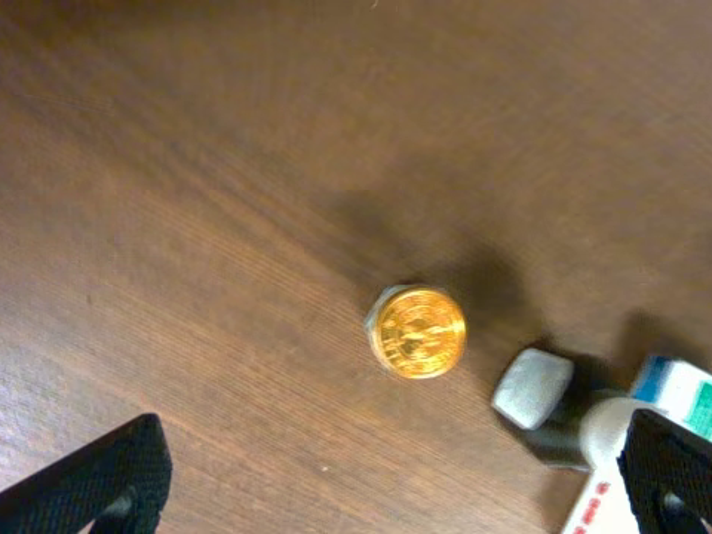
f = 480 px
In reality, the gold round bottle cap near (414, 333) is 42 mm wide.
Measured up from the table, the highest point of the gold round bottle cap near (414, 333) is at 53 mm.
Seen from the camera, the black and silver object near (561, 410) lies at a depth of 196 mm.
